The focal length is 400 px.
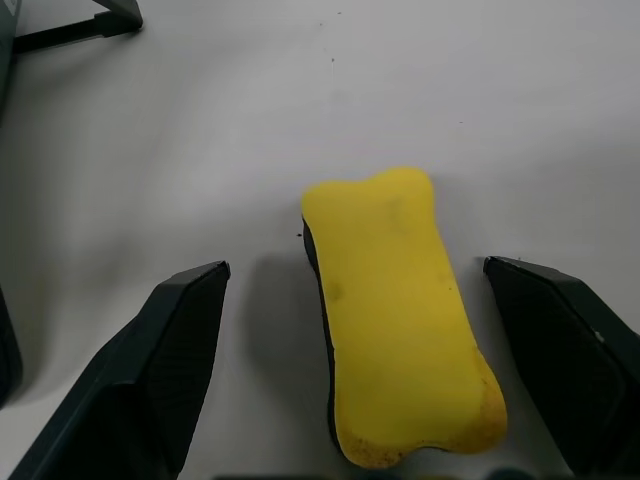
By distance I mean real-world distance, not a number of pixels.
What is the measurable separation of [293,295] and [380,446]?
0.046 meters

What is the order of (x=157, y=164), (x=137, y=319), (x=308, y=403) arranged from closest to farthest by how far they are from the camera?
(x=137, y=319), (x=308, y=403), (x=157, y=164)

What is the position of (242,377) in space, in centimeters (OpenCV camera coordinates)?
(-1.8, 3.4, 9.7)

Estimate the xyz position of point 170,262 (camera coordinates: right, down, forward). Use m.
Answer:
(-0.043, 0.007, 0.117)

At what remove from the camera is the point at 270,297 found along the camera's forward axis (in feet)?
0.354

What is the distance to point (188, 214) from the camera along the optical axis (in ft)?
0.410

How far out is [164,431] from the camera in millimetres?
64

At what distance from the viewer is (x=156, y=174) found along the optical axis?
135 millimetres

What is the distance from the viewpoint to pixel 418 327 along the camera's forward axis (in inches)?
3.23

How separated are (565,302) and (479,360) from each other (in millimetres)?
19

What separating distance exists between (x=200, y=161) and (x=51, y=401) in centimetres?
8.2

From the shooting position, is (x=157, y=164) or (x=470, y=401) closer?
(x=470, y=401)

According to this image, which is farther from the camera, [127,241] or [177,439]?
[127,241]

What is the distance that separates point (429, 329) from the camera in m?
0.081

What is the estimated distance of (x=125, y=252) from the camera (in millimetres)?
120

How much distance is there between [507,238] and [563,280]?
36 mm

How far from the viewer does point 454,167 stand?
0.122 meters

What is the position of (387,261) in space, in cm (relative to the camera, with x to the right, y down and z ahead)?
(1.7, 0.5, 9.1)

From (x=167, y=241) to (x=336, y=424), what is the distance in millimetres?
75

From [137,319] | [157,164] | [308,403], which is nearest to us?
[137,319]

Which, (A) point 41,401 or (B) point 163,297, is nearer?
(B) point 163,297

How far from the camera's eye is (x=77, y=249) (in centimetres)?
12.3
